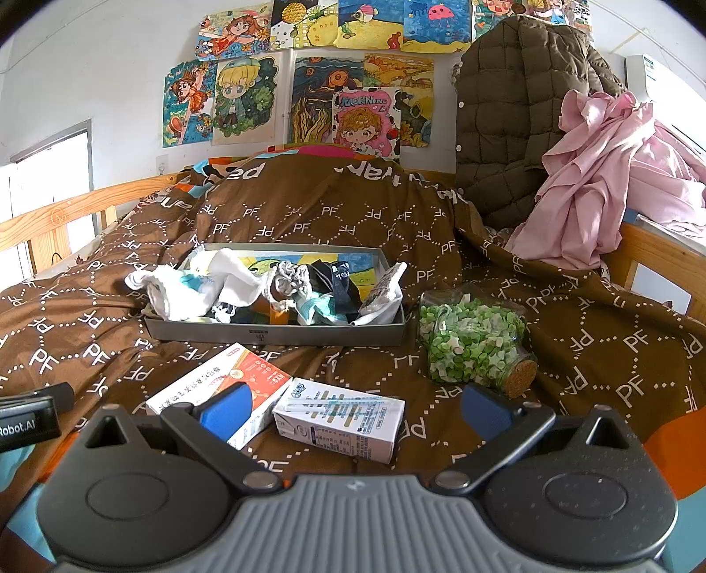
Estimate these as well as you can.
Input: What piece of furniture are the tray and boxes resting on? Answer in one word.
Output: Bed
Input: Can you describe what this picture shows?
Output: A robot gripper faces a bed with a brown patterned cover, holding a grey tray of assorted items, two boxes and a jar of green pieces, with colourful pictures on the wall behind.
Input: the depth at the spot at 521,109? Answer in a sentence.
Output: That's 63.7 cm.
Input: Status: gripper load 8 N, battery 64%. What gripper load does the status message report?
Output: 8 N
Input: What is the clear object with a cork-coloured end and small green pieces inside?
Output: It is a transparent jar lying on its side.
Input: Work out how far the white-blue carton at 339,418 is from the camera's viewpoint. Tell me briefly.
Output: Around 27.8 cm.
